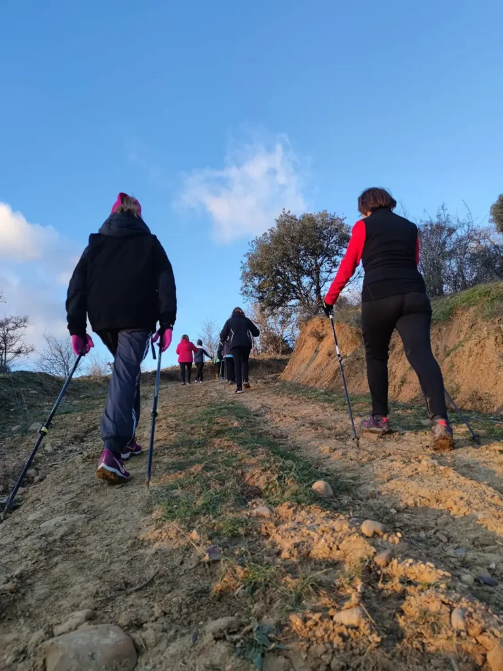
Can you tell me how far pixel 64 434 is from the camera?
19.5 ft

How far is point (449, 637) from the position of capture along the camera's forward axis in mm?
1234

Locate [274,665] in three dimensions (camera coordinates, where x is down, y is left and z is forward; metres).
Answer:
(0.92, -0.06, 1.18)

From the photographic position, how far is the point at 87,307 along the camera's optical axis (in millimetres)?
3670

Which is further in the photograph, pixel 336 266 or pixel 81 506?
pixel 336 266

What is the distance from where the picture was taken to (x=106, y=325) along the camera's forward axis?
3.51m

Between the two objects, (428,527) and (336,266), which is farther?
(336,266)

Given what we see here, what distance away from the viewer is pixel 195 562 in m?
1.80

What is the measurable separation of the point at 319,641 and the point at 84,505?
1.99 metres

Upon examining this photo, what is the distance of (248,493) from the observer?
2604mm

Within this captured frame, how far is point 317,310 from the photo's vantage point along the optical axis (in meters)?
22.1

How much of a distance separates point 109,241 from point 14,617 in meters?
2.86

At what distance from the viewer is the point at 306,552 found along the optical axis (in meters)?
1.79

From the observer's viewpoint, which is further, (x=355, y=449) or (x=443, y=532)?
(x=355, y=449)

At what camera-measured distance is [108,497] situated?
2.89 m

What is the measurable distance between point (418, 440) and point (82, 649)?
10.8 feet

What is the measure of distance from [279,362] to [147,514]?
2204 cm

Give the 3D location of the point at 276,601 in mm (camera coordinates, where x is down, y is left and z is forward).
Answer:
(911, -86, 1459)

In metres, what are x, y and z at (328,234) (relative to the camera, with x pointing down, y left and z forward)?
(-5.56, -4.26, 23.58)

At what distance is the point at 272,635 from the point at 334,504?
113 cm

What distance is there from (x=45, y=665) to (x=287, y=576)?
0.82 metres

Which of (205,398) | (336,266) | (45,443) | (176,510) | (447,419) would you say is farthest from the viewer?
(336,266)

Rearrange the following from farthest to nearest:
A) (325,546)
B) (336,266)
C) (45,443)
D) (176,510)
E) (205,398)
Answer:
1. (336,266)
2. (205,398)
3. (45,443)
4. (176,510)
5. (325,546)
